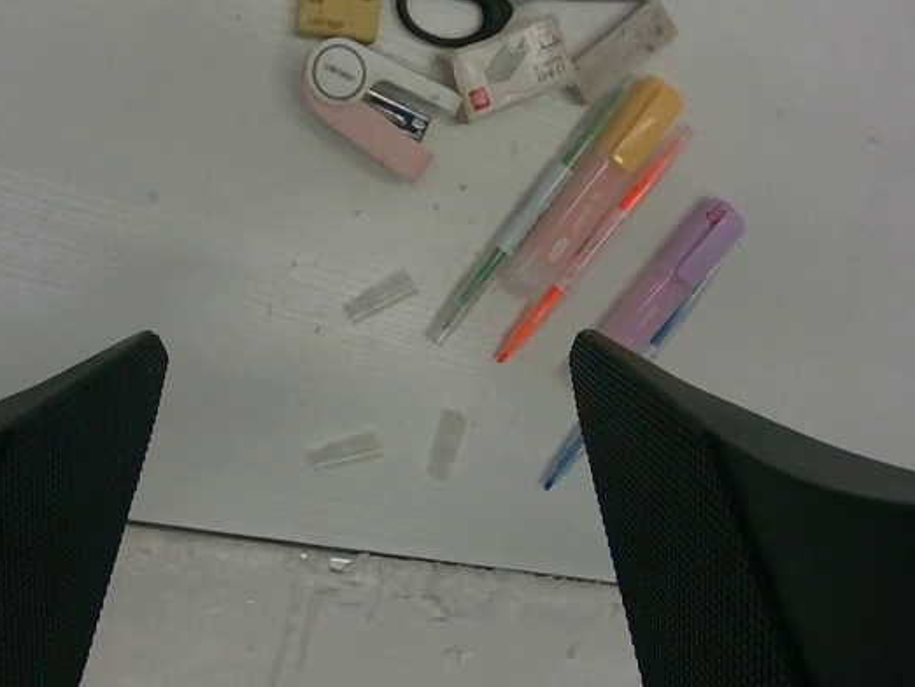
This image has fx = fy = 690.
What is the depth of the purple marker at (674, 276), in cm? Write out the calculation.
Physical size ≈ 2.5 cm
Edges: (654, 259), (693, 292)
Apparent size = √((693 − 654)² + (292 − 259)²) = 51 px
Distance = focal length × physical size / apparent size = 690 × 2.5 / 51 = 33.8 cm
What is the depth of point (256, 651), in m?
0.333
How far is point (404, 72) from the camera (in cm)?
27.0
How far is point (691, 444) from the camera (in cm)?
9.2
